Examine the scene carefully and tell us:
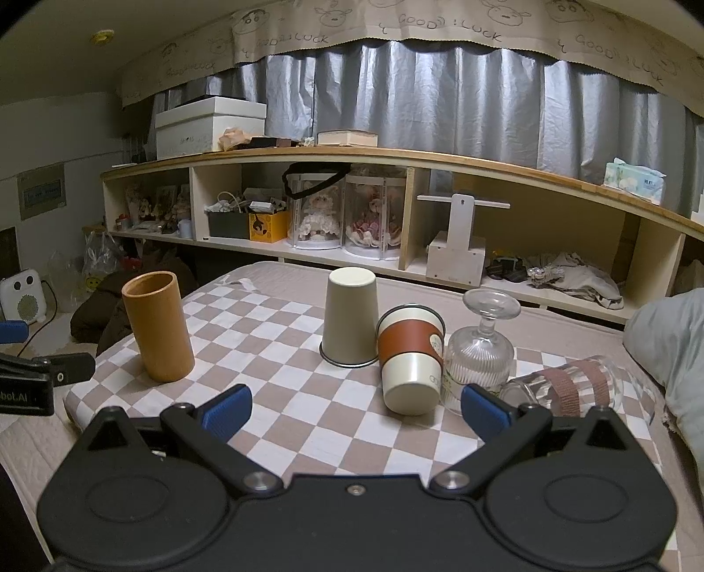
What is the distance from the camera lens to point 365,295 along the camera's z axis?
380 millimetres

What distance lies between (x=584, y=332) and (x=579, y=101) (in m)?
0.725

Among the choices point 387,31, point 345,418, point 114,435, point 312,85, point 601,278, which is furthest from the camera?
point 312,85

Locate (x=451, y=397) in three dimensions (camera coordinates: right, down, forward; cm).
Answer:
(9.8, 9.7, 33.2)

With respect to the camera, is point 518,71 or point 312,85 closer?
point 518,71

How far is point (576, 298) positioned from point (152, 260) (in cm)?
133.8

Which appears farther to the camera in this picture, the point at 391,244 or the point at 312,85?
the point at 312,85

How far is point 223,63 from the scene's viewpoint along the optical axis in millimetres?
992

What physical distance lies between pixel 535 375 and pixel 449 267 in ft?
1.572

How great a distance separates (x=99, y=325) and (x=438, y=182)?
1.173m

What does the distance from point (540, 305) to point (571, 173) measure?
18.28 inches

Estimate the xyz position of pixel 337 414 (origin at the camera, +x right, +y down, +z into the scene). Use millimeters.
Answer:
(-24, 114, 334)

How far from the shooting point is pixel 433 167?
666 millimetres

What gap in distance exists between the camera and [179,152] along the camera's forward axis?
0.886m

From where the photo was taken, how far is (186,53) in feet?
3.296

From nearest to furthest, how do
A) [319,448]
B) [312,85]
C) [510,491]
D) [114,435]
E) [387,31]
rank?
1. [510,491]
2. [114,435]
3. [319,448]
4. [387,31]
5. [312,85]

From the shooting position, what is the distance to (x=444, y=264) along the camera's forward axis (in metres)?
0.739

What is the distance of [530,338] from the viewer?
1.857 feet

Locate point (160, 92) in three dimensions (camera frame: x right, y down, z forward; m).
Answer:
(-0.993, -1.062, 1.147)

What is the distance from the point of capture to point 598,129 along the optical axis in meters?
0.703

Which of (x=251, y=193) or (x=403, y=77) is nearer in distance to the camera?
(x=403, y=77)

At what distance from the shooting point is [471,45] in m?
0.732

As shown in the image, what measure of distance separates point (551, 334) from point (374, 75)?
92.4 cm
